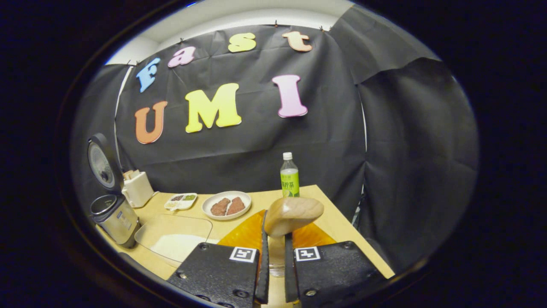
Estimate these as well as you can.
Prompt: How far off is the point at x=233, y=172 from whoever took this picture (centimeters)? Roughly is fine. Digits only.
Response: 78

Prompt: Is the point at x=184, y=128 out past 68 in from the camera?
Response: No

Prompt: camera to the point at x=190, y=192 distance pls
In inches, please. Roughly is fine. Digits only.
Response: 29

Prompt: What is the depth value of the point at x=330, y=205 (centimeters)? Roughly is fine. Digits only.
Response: 45

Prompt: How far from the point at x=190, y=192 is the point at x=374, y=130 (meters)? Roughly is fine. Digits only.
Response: 1.25

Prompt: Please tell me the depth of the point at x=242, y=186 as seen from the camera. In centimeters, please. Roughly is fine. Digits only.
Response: 81

